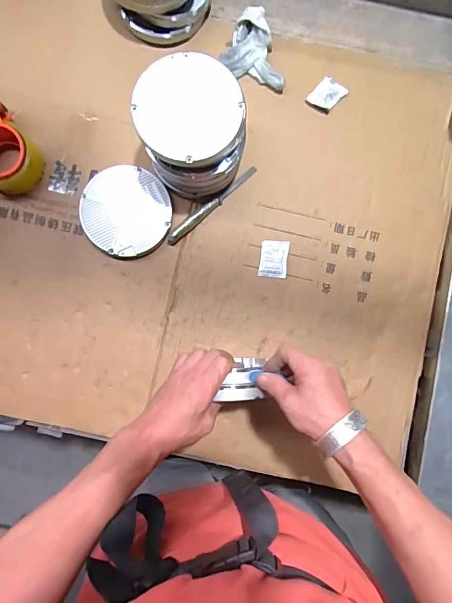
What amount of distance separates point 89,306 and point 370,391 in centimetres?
45.2

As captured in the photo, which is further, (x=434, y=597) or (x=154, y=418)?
(x=154, y=418)

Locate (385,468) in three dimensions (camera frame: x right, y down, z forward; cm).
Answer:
(15.1, 15.8, 37.3)

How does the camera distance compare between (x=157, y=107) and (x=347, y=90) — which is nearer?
(x=157, y=107)

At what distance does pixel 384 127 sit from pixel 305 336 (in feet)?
1.164

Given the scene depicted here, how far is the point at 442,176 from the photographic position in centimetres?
62.2

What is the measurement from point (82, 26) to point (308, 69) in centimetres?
36.3

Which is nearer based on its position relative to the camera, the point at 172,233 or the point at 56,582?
the point at 56,582

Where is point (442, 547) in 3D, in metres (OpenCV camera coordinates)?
(0.184, 0.209, 0.334)

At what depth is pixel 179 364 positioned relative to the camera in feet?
1.585

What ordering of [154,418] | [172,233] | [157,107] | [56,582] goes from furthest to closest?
[172,233] → [157,107] → [154,418] → [56,582]

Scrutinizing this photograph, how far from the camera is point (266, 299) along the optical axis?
24.09 inches

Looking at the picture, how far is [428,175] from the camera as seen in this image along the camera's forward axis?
0.625 metres

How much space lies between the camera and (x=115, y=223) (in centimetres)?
59.0

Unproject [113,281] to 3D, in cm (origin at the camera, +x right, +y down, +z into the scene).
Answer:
(-17.4, -3.1, 60.3)

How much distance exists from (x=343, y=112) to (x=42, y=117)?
1.554 ft

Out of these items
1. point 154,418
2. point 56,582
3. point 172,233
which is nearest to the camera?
point 56,582

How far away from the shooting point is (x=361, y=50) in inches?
24.87

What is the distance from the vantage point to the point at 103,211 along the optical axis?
59.1 cm

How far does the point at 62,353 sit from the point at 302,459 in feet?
1.315

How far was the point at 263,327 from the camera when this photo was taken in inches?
23.91

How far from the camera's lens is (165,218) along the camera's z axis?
0.599m

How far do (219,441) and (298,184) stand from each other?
0.416 meters
